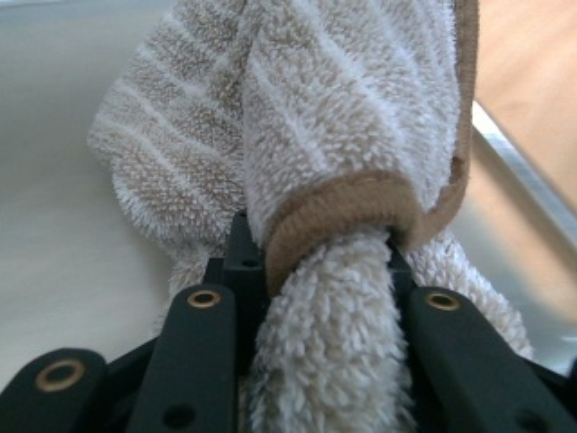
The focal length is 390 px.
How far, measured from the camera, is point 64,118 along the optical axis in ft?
0.53

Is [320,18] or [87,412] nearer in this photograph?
[87,412]

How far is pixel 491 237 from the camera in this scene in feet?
0.47

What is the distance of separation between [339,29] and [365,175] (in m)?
0.04

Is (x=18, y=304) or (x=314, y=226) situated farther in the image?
(x=18, y=304)

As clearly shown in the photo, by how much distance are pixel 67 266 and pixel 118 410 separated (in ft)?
0.25

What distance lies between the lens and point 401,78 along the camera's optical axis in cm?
9.0

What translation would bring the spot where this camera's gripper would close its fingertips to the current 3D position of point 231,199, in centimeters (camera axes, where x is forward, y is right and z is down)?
(-1.0, -1.7, -1.2)

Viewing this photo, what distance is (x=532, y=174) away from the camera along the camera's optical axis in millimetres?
163

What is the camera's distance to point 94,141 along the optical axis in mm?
132

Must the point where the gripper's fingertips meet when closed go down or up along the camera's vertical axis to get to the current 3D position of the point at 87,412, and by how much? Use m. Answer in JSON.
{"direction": "down", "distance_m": 0.019}

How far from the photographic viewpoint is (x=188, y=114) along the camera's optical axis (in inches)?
4.72

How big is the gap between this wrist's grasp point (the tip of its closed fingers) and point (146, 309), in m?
0.05

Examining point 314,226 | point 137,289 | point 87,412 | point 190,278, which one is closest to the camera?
point 87,412

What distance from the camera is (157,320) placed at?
0.362ft

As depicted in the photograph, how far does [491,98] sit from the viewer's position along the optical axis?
0.19 meters

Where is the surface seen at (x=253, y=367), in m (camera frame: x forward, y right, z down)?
(0.073, -0.007, 0.028)

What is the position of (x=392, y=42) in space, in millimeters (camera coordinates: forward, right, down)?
(93, 24, -41)

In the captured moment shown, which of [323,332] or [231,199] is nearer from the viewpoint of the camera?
[323,332]

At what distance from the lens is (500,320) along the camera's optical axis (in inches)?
3.64

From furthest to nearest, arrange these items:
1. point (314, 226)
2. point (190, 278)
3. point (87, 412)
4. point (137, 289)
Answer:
point (137, 289), point (190, 278), point (314, 226), point (87, 412)

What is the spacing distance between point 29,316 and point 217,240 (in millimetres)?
64

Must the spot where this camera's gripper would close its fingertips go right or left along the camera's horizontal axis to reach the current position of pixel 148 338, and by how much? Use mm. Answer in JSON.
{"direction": "left", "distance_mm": 42}

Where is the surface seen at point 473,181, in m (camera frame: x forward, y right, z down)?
(0.158, 0.072, -0.014)

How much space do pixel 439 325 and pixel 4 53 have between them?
0.23 meters

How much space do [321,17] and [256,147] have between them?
3.5 cm

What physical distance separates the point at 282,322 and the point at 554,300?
10.4 cm
